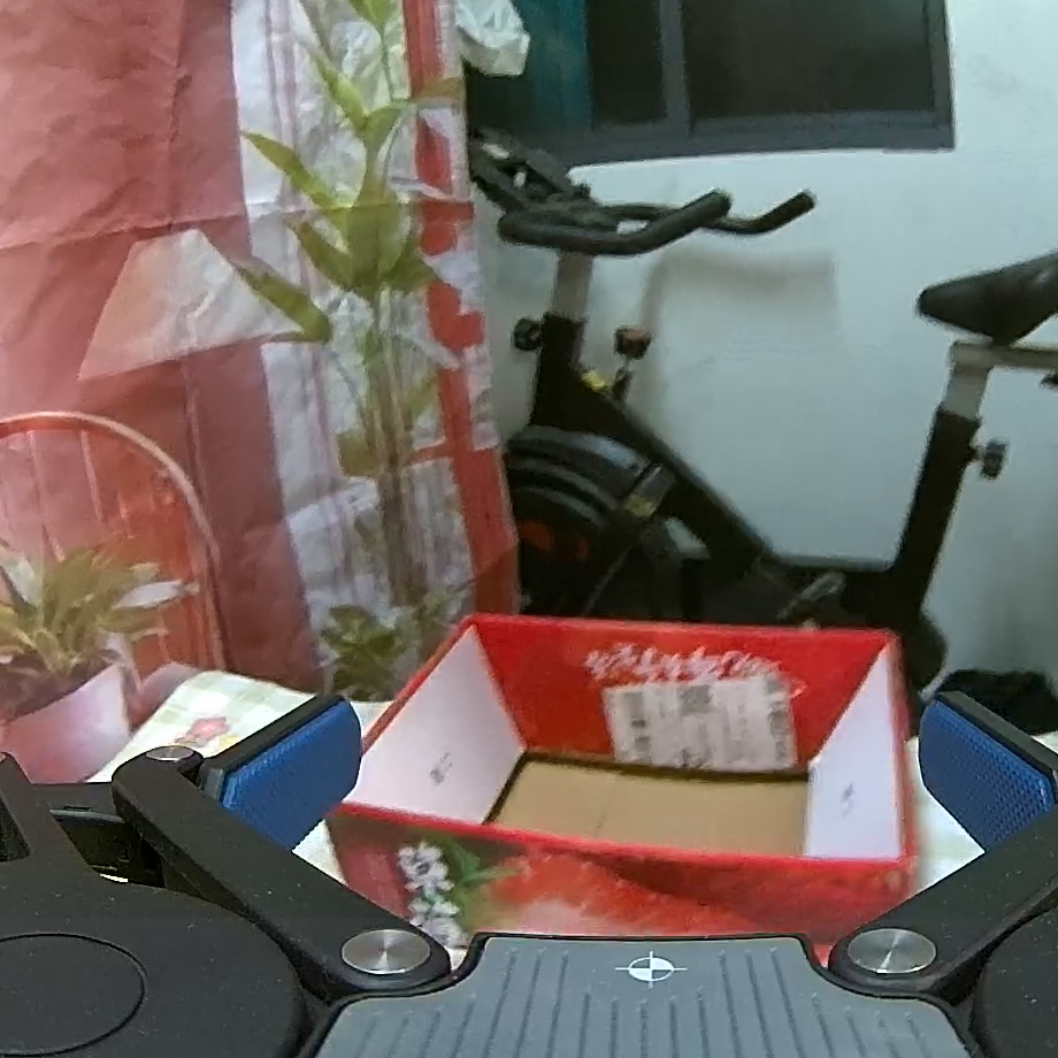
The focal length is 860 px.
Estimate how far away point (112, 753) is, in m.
0.696
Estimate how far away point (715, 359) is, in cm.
148.7
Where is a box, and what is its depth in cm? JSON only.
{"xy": [562, 776], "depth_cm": 62.9}
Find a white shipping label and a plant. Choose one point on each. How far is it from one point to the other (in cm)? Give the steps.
White shipping label: pixel (671, 725), depth: about 61.3 cm
Plant: pixel (70, 615), depth: about 65.5 cm
Difference across the image: about 54.6 cm
Depth difference = 65.5 - 61.3 = 4.2 cm
Total distance = sqrt(difference across the image^2 + depth difference^2) = sqrt(54.6^2 + 4.2^2) = 54.8 cm
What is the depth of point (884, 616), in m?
1.188
